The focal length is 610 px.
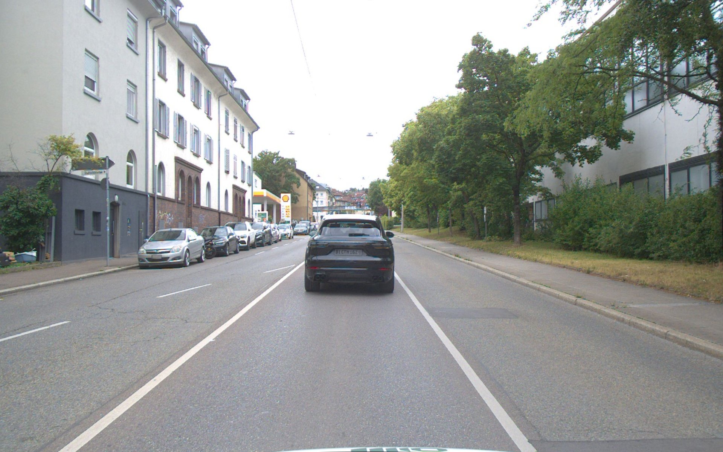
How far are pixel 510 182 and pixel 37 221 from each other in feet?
63.4

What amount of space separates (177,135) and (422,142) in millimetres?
15023

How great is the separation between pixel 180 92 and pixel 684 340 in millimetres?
33197

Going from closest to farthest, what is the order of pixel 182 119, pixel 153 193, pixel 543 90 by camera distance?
1. pixel 543 90
2. pixel 153 193
3. pixel 182 119

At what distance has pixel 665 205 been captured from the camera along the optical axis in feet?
63.4

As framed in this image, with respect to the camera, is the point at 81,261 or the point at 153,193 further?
the point at 153,193

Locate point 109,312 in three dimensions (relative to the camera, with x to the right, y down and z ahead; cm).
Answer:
(-456, 152, 1075)

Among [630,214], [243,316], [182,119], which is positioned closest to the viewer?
[243,316]

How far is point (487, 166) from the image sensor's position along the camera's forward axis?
1095 inches

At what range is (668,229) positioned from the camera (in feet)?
58.2

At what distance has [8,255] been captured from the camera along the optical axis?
18.8 m

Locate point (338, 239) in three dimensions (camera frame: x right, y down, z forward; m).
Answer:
(-0.59, 0.33, 12.36)

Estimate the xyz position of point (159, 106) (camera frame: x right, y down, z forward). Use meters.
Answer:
(-11.03, -5.86, 32.20)

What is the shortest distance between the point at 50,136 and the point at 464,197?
2653cm

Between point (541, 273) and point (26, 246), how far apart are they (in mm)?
16692

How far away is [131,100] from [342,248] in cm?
2059

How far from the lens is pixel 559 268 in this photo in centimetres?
1823

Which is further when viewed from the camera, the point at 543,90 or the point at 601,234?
the point at 601,234

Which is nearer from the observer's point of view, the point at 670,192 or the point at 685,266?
the point at 685,266

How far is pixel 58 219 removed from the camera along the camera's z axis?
849 inches

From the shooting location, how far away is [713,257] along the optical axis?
15.8 meters

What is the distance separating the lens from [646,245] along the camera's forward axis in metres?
19.3

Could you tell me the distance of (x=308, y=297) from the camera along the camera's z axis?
40.8ft
